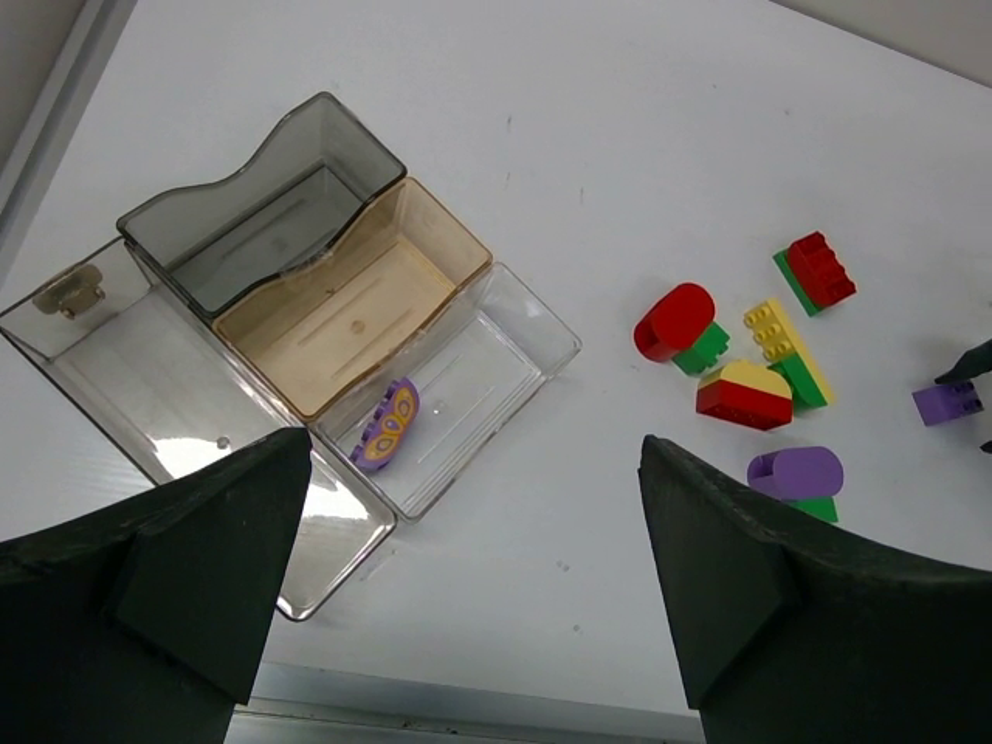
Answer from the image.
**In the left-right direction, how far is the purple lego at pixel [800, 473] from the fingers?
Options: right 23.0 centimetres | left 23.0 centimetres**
right 23.0 centimetres

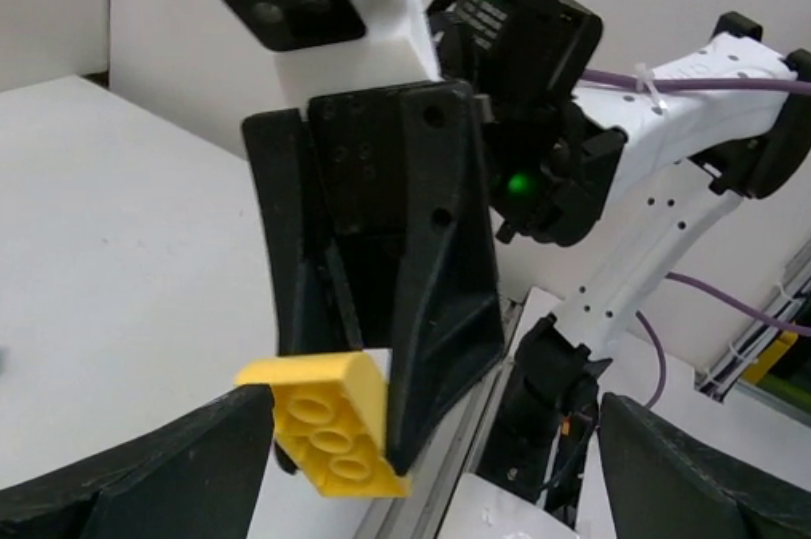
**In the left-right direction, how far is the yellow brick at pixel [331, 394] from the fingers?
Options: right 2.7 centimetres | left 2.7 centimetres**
left 2.7 centimetres

